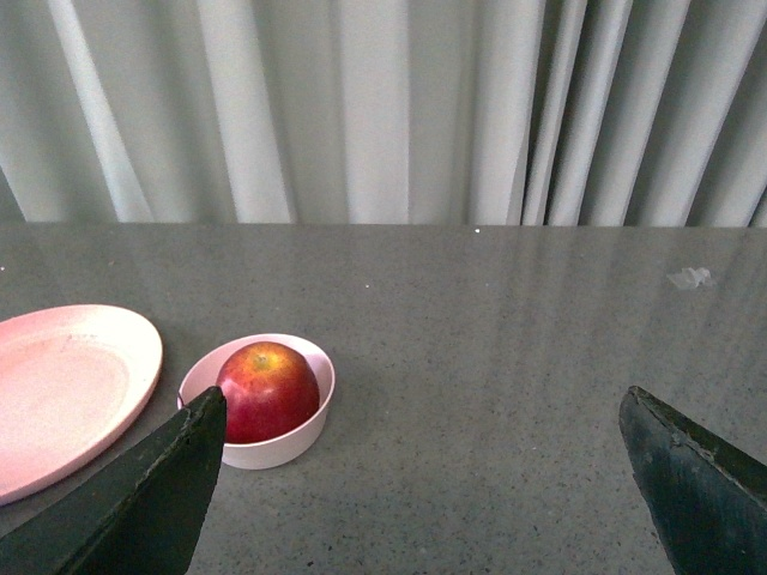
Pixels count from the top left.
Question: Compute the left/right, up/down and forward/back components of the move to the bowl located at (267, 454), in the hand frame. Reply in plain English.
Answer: 9.3 centimeters left, 20.6 centimeters down and 16.5 centimeters forward, relative to the hand.

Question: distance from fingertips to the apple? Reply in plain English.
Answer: Around 25.4 centimeters, I'd say.

